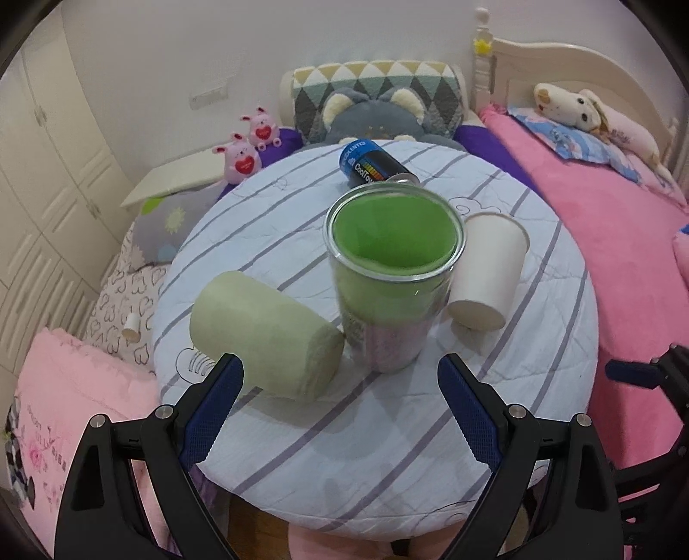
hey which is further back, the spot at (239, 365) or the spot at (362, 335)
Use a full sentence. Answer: Of the spot at (239, 365) and the spot at (362, 335), the camera is farther from the spot at (362, 335).
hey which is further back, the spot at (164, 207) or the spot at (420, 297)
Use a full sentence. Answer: Of the spot at (164, 207) and the spot at (420, 297), the camera is farther from the spot at (164, 207).
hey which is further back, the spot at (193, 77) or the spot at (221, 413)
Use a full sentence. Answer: Of the spot at (193, 77) and the spot at (221, 413), the camera is farther from the spot at (193, 77).
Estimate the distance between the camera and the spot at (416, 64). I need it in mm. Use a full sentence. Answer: The camera sees the spot at (416, 64) at a depth of 764 mm.
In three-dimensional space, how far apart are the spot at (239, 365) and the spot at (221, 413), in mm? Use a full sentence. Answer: Going straight from the spot at (239, 365) to the spot at (221, 413) covers 25 mm.
